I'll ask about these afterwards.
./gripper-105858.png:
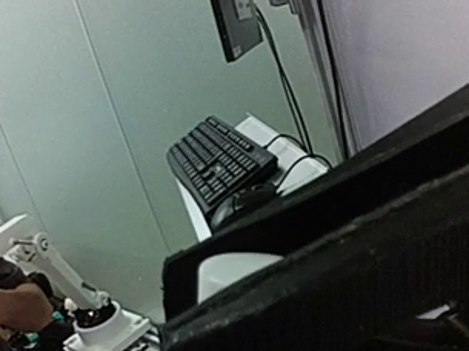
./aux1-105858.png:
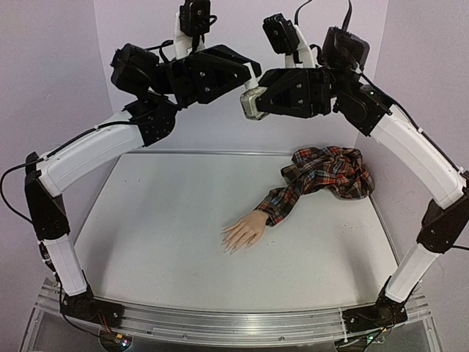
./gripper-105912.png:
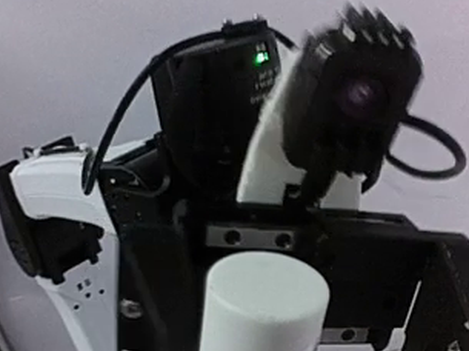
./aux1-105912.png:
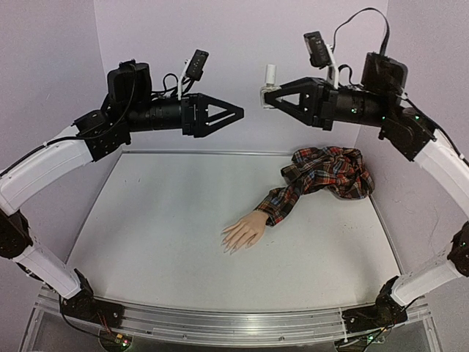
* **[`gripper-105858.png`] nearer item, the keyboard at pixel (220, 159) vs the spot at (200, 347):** spot at (200, 347)
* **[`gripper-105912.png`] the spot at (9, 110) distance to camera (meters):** 0.687
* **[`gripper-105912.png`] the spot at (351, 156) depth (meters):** 0.183
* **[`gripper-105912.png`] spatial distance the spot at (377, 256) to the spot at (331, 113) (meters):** 0.065
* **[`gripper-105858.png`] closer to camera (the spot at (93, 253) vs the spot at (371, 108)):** spot at (371, 108)
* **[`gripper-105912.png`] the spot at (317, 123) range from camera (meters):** 0.174
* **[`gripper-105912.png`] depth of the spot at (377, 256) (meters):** 0.202
